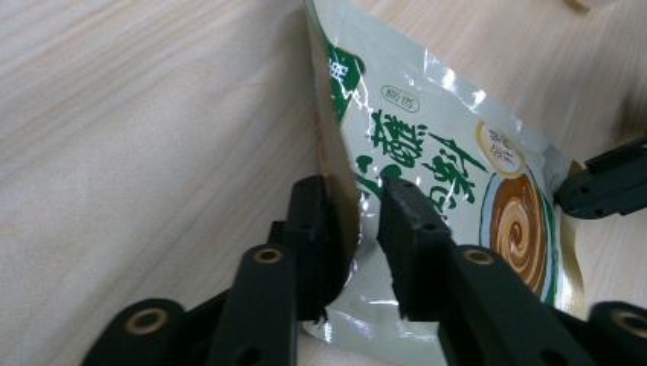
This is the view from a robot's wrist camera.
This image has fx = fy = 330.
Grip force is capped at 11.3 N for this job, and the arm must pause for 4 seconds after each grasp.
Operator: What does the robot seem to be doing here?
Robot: Gripping or opening a bag
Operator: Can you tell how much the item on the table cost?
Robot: No, the photo doesn't show what it cost.
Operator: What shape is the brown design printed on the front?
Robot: A round swirl
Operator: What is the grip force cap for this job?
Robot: The grip force cap is 11.3 N.
Operator: What's the distance from my viewpoint to the surface at (x=623, y=130)? Reply in plain English.
Robot: Looking through the camera, the surface at (x=623, y=130) is about 8.1 inches away.
